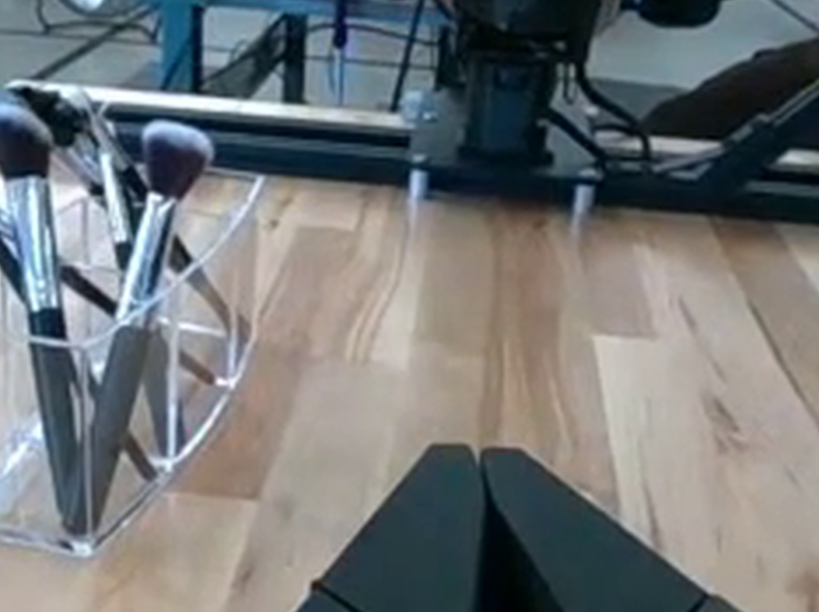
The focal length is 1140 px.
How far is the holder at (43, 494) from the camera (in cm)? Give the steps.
Actual size ≈ 13.2 cm
Edge pixels: (85, 554), (96, 201)
Size in pixels = √((96 - 85)² + (554 - 201)²) = 353 px
Depth = focal length · actual size / size in pixels = 1140 · 13.2 / 353 = 42.6 cm
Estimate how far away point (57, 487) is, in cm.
37.9
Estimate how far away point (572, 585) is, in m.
0.08
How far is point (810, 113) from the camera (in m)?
0.72
